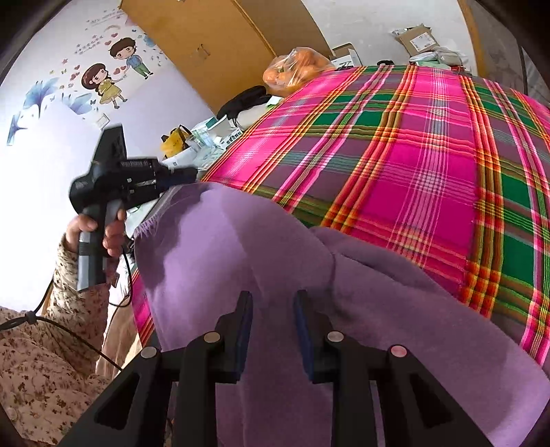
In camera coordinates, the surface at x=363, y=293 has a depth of 12.1cm.
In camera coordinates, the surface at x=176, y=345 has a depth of 18.3cm.
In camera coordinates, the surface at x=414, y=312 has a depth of 10.3cm.
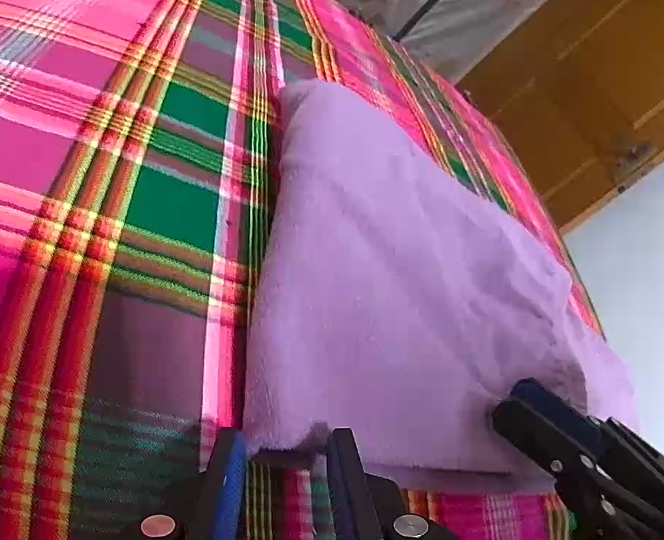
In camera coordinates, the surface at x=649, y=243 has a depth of 121.2cm.
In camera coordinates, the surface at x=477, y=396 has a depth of 19.2cm.
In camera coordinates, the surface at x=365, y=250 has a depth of 18.1cm.
